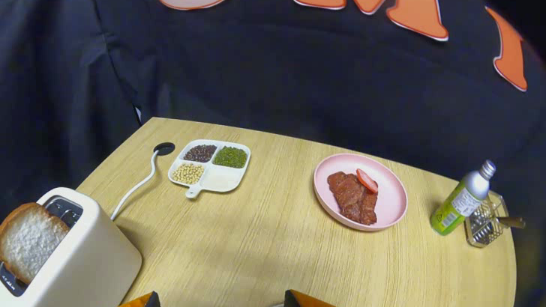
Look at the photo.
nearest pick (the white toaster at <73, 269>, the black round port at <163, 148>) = white toaster
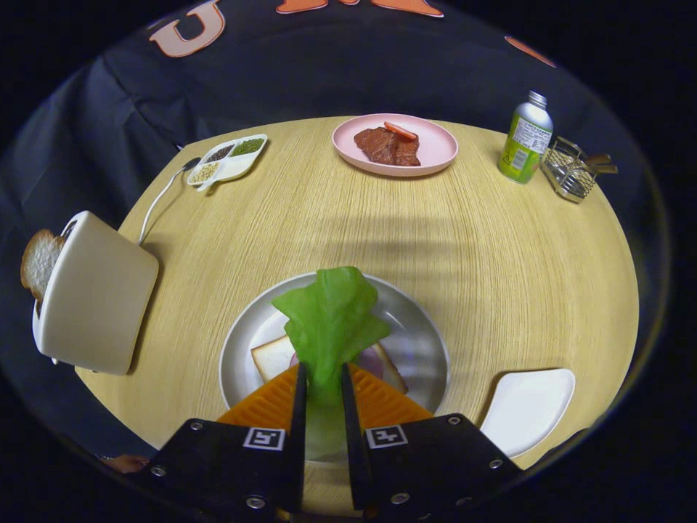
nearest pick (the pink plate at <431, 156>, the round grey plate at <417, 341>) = round grey plate
